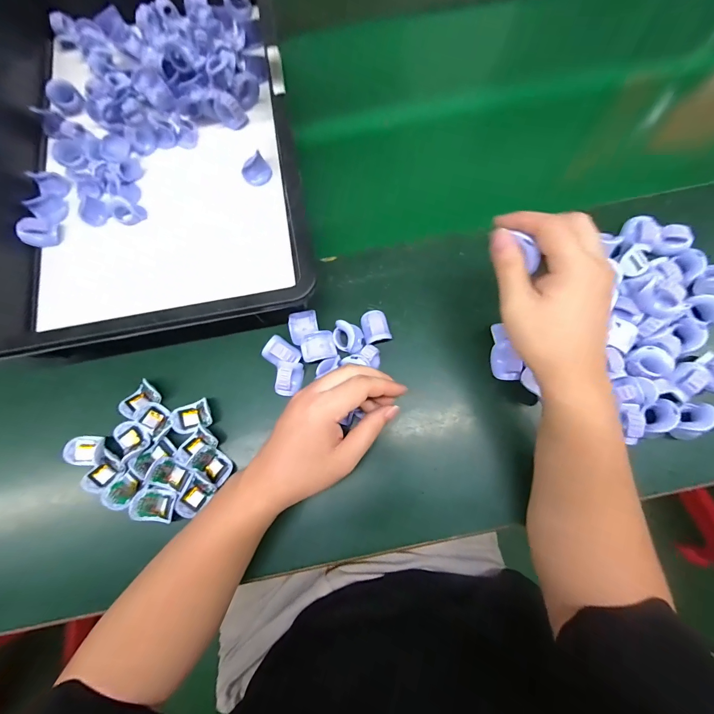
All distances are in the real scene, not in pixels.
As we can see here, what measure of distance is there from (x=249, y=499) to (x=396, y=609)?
23.8cm

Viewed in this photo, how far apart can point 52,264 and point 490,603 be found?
2.215 feet

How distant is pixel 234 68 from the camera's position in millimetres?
463

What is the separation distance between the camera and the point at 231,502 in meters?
0.290

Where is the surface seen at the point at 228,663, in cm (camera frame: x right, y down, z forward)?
(-17.9, 42.6, 47.0)

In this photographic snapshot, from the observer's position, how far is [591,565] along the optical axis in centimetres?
27.3

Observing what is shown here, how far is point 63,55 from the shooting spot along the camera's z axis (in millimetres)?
518

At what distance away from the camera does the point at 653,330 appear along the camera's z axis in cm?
35.9

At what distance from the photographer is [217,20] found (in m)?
0.483

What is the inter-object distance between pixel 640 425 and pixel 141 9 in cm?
83.0

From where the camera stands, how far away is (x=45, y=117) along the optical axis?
462 mm

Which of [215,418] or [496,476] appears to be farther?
[496,476]

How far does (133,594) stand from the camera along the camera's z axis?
29.0cm

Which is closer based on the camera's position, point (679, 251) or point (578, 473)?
point (578, 473)

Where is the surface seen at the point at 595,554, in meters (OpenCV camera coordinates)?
(0.190, 0.157, 0.270)

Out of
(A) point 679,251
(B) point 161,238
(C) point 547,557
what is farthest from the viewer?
(B) point 161,238

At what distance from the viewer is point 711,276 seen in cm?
38.3

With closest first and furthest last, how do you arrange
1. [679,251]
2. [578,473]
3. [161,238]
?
[578,473]
[679,251]
[161,238]

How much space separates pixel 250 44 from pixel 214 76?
9.9cm

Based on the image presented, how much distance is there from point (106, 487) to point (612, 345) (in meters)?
0.552

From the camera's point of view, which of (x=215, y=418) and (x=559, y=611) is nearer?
(x=559, y=611)

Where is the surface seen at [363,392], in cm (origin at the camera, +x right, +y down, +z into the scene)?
(0.6, 3.1, 29.4)

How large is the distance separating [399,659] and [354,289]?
400mm
